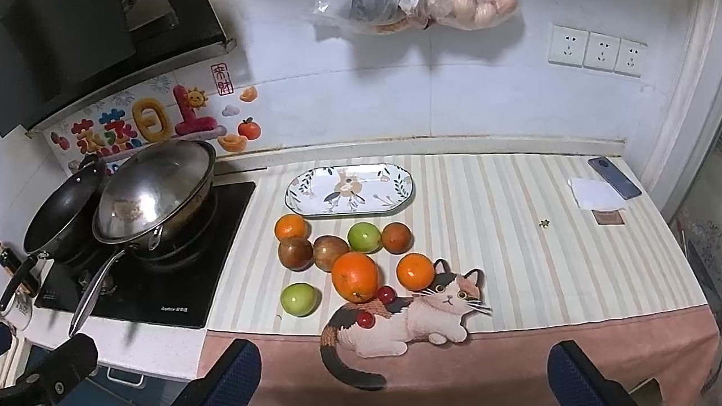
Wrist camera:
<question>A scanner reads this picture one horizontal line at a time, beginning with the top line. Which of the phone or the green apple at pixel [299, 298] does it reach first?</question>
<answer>the phone</answer>
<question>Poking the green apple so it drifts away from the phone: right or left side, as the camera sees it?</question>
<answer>right</answer>
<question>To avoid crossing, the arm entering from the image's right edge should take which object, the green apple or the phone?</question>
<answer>the phone</answer>
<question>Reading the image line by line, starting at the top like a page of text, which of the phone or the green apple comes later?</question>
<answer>the green apple</answer>
